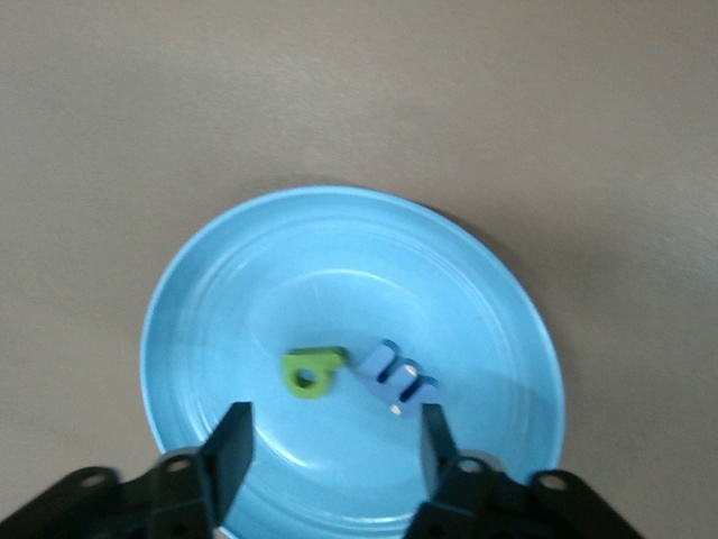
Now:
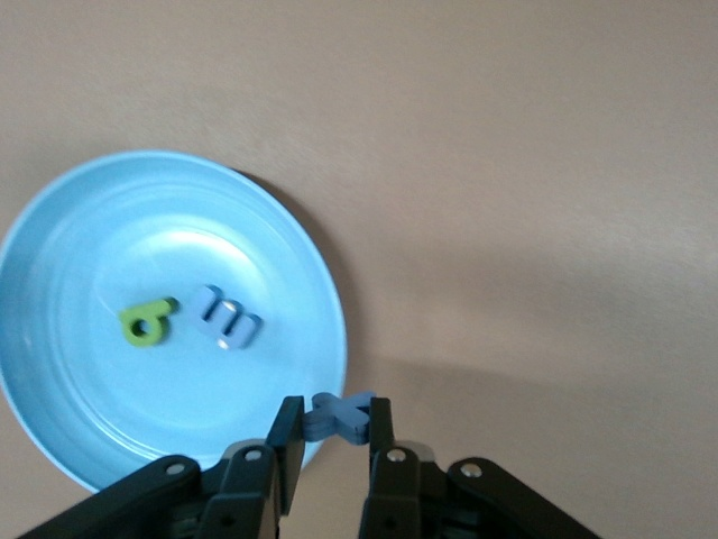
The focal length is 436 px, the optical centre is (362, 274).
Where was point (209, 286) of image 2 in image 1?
[386, 343]
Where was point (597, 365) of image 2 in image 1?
out of view
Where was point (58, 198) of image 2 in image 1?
[222, 232]
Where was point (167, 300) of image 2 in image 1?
[337, 352]
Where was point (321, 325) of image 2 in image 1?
[527, 405]
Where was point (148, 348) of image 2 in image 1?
[304, 400]
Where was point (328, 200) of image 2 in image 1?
[545, 253]
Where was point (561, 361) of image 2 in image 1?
out of view
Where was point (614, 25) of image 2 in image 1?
out of view
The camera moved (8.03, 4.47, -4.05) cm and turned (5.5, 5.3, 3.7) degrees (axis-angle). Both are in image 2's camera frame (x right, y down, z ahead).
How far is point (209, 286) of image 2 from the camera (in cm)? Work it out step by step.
In image 1: (386, 343)
Lens distortion: small
Without the rotation = (386, 343) rotated by (-5.5, -5.3, -3.7) degrees = (352, 386)
Shift in x = 352 - 209 = 143 px
Pixels from centre = 352 - 362 = -10 px
Depth = (focal length * move right - pixels from centre * move ahead) / shift = (436 * 8.03 - (-10) * (-4.05)) / 143 = (3501.08 - 40.5) / 143 = 3460.58 / 143 = 24.2 cm
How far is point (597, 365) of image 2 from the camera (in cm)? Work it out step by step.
In image 1: out of view, so can't triangulate
Estimated depth ~ 23.4 cm
